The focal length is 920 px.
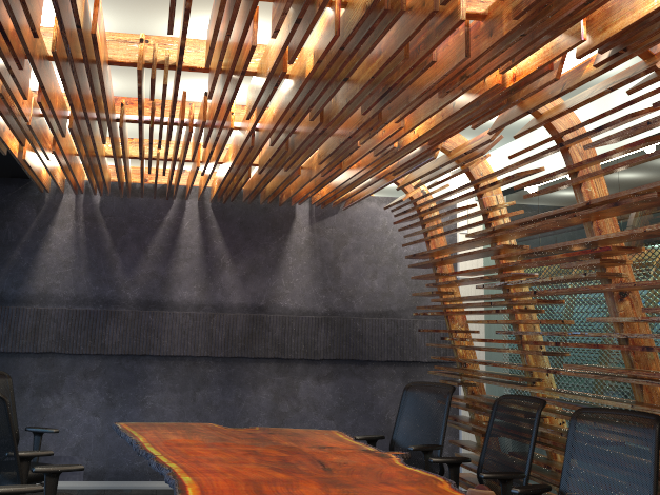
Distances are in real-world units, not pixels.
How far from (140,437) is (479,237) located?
9.51 ft

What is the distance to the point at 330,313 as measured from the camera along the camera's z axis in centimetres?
1050

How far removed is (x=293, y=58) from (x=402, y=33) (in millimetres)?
593

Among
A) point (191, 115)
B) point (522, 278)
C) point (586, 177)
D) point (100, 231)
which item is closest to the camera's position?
point (586, 177)

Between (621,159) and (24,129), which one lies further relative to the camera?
(621,159)

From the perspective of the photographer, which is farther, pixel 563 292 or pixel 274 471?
pixel 563 292

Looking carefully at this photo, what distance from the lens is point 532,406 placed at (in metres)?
6.21

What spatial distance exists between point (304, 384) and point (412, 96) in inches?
220

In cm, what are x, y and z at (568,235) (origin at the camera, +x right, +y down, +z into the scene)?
(218, -12, 860)

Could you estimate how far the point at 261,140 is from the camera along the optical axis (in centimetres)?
684

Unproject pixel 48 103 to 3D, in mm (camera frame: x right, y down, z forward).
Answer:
(-1753, -881, 5683)

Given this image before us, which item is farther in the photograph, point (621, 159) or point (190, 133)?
point (621, 159)

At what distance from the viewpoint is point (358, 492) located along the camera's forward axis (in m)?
5.04

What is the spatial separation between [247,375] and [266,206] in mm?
1793

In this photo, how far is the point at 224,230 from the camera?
1034 cm

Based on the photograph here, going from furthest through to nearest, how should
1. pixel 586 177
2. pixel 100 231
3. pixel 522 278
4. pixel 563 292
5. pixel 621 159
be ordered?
pixel 100 231
pixel 621 159
pixel 522 278
pixel 563 292
pixel 586 177

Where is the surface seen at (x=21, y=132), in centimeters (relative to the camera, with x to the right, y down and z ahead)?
(-234, -86, 695)

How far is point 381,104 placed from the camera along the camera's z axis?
218 inches

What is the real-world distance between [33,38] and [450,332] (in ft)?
16.3

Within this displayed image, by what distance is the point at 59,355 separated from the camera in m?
9.92

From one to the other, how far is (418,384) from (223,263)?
3272mm

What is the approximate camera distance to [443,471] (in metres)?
7.33

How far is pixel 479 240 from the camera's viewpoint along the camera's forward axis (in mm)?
7257
